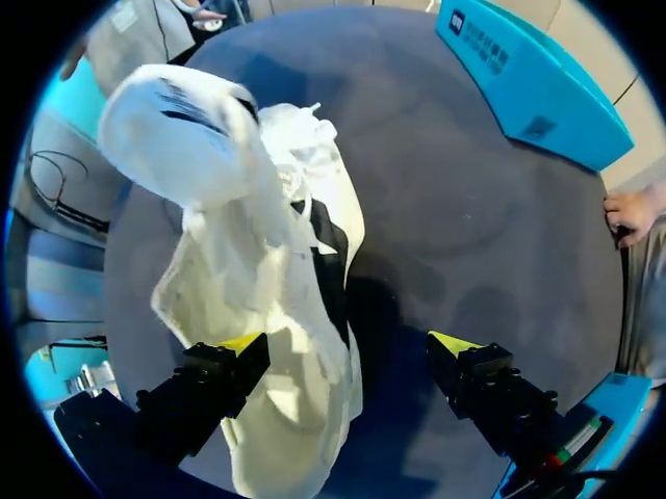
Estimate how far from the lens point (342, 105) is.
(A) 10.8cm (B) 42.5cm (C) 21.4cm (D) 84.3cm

C

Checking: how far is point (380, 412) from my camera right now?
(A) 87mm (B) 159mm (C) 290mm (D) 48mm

B

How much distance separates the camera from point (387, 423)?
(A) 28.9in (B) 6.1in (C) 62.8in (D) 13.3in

B

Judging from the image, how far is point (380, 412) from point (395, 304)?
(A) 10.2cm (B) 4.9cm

A

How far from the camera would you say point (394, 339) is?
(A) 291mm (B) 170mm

B

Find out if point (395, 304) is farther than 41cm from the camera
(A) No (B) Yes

A

